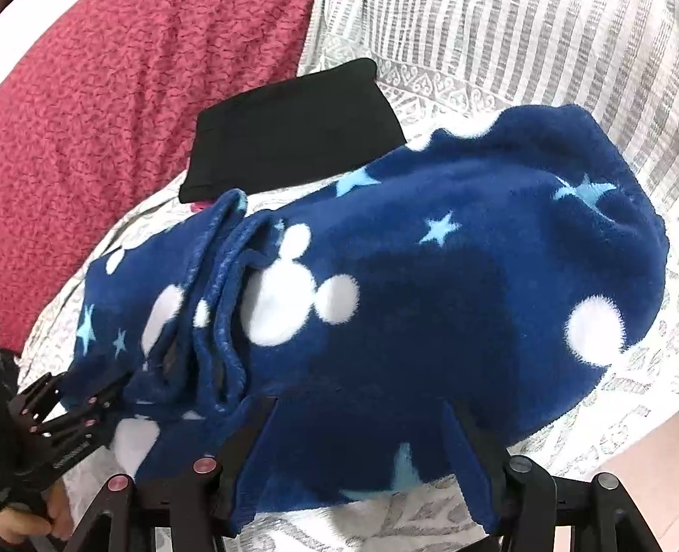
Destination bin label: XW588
(1) From this vantage point, how far off is the surface at (x=555, y=264)? Round it.
Solution: The camera depth at the surface at (x=555, y=264) is 12 centimetres.
(2) Is the separation between the surface at (x=387, y=220) and the camera under 8 centimetres?
Solution: no
(3) Report the depth value at the patterned bedspread @ (x=629, y=387). Round it.
Solution: Seen from the camera, the patterned bedspread @ (x=629, y=387) lies at a depth of 13 centimetres.
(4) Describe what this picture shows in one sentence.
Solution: A partly folded plush blue fabric item with light blue stars and white rounded shapes lies on a grey and white patterned cover, next to a folded black cloth and a red textured fabric, with black gripper parts in the foreground.
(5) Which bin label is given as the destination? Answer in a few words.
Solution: XW588
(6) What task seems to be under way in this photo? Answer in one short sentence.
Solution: A gripper seems to be folding a soft blue fabric item.
(7) Estimate the camera's range to the blue fleece pants @ (x=464, y=289). Round it.
Solution: In this image, the depth of the blue fleece pants @ (x=464, y=289) is roughly 14 centimetres.
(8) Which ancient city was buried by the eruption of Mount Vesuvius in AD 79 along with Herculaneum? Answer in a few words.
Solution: Pompeii
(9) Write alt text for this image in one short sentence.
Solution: Black gripper fingers over a fuzzy blue cloth with stars and white round shapes, lying on a patterned cover.
